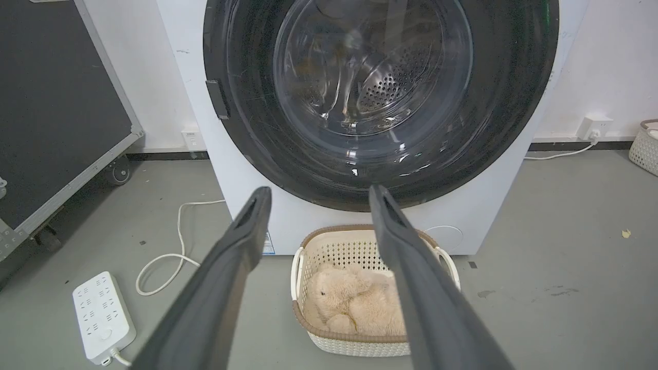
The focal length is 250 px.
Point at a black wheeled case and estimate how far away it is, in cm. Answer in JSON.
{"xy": [56, 103], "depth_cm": 73.4}
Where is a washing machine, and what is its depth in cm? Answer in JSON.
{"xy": [241, 174], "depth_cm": 51.3}
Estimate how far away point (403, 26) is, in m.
0.37
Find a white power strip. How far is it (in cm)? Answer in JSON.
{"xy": [101, 316], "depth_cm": 57.1}
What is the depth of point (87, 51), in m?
0.82
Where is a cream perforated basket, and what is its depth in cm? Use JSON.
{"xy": [360, 347], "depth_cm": 43.0}
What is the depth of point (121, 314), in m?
0.57
